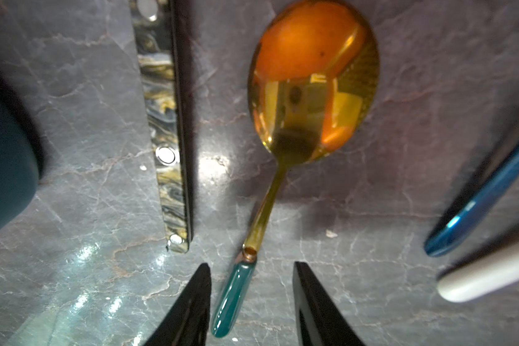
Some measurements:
With the gripper as reference, the white handle at pixel 499,271 sits to the right.
With the gripper as reference, the marbled handle at pixel 167,120 sits to the left.
With the gripper as reference, the blue handle at pixel 488,194 sits to the right.
In the gripper's forward direction, the gap from the tips to the marbled handle at pixel 167,120 measures 10mm.
